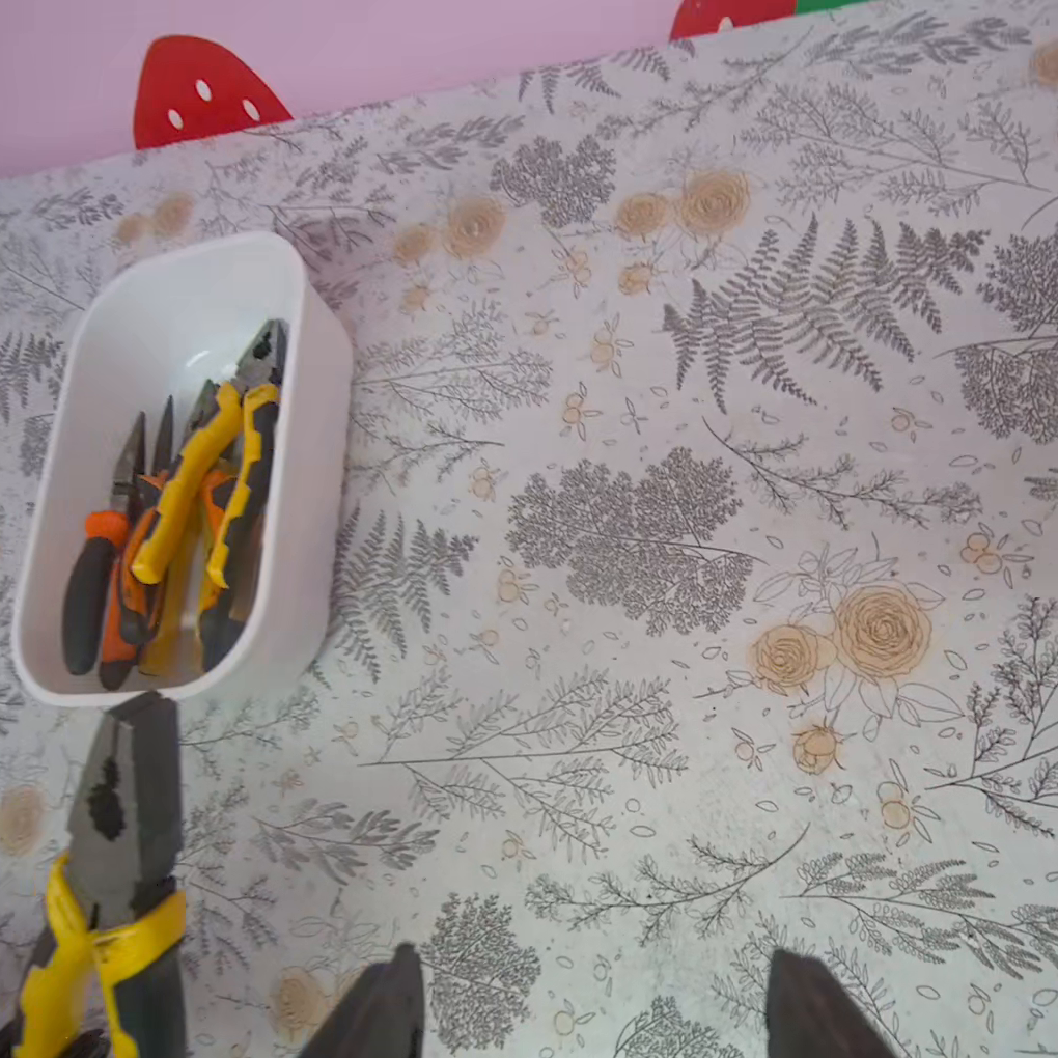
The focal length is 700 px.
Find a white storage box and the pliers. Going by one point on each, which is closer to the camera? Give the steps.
White storage box: pixel (168, 330), depth ≈ 44.7 cm
Pliers: pixel (112, 930), depth ≈ 18.8 cm
Comparison: 18.8 < 44.7
Closer to the camera: pliers
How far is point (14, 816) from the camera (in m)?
0.425
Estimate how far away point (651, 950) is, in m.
0.303
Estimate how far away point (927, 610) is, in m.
0.304
